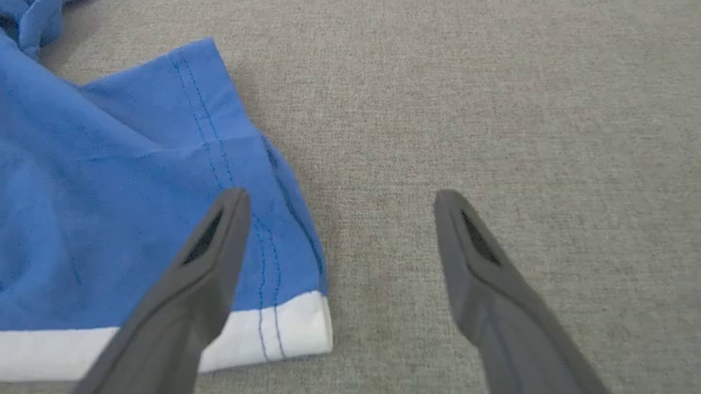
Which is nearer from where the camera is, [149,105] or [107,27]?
[149,105]

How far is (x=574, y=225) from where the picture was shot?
0.161 metres

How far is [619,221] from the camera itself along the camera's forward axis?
0.529 ft

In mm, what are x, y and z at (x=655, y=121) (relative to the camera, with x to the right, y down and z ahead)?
(127, -32, 189)

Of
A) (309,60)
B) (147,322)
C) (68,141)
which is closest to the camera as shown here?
(147,322)

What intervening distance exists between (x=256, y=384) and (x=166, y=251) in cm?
5.6

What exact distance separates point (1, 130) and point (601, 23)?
0.922ft

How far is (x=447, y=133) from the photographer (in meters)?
0.188

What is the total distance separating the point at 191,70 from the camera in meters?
0.193

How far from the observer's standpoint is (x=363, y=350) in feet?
0.457

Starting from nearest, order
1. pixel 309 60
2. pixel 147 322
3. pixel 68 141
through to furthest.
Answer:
pixel 147 322, pixel 68 141, pixel 309 60

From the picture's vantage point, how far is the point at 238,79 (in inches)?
8.48

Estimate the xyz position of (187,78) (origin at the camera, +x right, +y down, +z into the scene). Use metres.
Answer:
(-0.069, -0.050, 0.192)

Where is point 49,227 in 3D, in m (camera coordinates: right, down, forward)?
(-0.103, 0.010, 0.156)

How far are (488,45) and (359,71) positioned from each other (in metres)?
0.066

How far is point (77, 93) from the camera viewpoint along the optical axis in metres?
0.183

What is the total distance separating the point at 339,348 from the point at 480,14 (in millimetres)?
190

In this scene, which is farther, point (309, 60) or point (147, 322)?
point (309, 60)

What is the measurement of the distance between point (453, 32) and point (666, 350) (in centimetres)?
16.7

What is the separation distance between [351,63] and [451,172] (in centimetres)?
7.9

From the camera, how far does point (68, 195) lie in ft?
0.542

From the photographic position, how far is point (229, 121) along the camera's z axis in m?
0.179

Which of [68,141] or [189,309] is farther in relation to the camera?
[68,141]
